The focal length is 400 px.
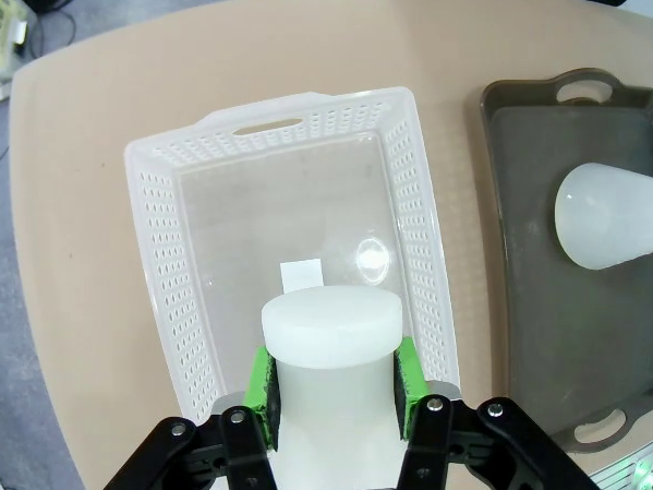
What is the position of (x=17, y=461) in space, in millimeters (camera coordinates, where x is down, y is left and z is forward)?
(950, 1371, 1166)

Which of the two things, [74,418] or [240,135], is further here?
[74,418]

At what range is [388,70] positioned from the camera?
33.3cm

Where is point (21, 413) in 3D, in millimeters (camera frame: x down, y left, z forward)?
(676, 1245, 1157)

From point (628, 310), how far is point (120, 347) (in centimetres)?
54.6

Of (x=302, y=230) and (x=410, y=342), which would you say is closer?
(x=410, y=342)

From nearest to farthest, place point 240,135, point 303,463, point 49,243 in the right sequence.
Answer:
point 303,463 → point 240,135 → point 49,243

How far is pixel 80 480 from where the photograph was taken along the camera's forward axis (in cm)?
118.3

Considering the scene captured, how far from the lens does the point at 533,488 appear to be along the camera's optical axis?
73 mm

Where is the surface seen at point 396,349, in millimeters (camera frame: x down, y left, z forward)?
(36, -24, 133)

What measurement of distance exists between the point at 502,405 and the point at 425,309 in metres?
0.212

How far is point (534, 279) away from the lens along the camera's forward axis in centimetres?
34.5

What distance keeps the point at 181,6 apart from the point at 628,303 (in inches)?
56.59

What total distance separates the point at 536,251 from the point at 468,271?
0.245 ft

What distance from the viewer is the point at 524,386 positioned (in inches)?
13.84

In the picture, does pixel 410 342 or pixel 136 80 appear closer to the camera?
pixel 410 342

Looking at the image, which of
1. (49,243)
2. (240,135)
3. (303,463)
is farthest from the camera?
(49,243)

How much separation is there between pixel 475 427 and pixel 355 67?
316 millimetres

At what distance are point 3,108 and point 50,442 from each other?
4.381 ft

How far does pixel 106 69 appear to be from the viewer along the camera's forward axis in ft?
1.047

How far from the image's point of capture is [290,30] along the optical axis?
32.7 centimetres

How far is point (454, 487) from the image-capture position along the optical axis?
0.358 metres

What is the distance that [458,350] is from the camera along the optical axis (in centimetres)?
34.9
